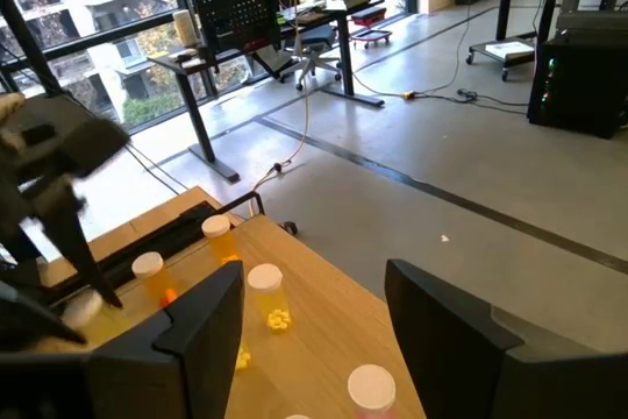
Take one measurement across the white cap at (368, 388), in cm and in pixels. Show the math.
True span ≈ 2.5 cm
Endpoints: (348, 388), (394, 388)
Span in the image = 394 - 348 = 46 px
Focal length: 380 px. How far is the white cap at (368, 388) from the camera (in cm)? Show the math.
Depth = focal length * true span / span in the image = 380 * 2.5 / 46 = 20.7 cm
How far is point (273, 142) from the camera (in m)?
2.877
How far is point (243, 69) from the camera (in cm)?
379.8
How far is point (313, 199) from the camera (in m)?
2.189
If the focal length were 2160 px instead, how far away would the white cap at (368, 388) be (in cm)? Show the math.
Depth = focal length * true span / span in the image = 2160 * 2.5 / 46 = 117.4 cm
